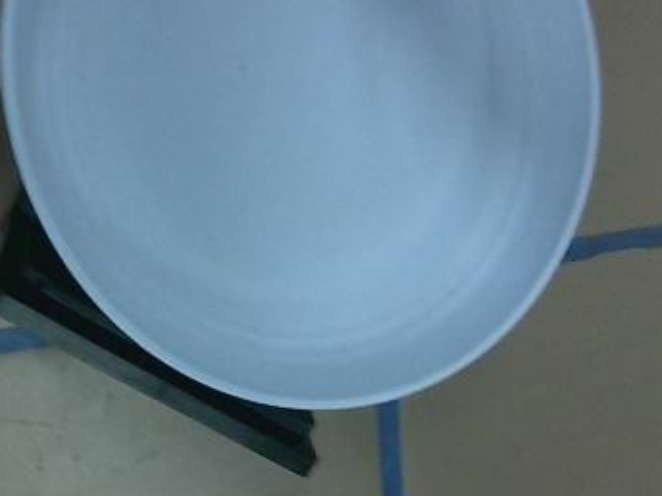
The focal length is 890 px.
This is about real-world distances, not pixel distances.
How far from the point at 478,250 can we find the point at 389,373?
0.194 ft

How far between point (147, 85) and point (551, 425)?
24.0cm

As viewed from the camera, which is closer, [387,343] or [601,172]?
[387,343]

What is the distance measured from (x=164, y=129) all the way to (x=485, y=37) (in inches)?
4.72

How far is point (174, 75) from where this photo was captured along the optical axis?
298mm

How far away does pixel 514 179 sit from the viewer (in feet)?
1.088

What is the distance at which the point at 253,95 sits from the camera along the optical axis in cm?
31.1

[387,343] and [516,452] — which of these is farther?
[516,452]

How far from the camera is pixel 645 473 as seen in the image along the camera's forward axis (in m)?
0.435

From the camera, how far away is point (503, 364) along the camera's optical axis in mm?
396

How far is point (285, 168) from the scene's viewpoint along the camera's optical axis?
31.9cm

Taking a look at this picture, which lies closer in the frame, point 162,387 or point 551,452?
point 162,387

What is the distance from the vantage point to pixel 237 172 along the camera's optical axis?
312 millimetres

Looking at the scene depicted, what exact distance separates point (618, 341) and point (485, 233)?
11.7 centimetres

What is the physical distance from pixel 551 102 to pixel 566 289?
0.325ft

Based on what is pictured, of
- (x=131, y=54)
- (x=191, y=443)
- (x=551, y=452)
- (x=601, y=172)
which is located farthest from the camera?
(x=551, y=452)

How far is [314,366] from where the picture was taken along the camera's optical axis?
302mm

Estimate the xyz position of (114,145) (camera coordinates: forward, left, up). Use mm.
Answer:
(288, 70, 34)

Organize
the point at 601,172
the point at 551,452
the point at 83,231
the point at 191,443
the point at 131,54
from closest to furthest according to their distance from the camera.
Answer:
the point at 83,231 → the point at 131,54 → the point at 191,443 → the point at 601,172 → the point at 551,452

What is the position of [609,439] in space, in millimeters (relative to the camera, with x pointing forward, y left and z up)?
(423, -128, -89)

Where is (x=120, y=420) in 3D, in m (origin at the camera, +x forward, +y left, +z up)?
(0.350, 0.084, -0.069)

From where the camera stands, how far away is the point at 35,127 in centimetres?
25.4

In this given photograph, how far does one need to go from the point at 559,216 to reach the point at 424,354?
69mm
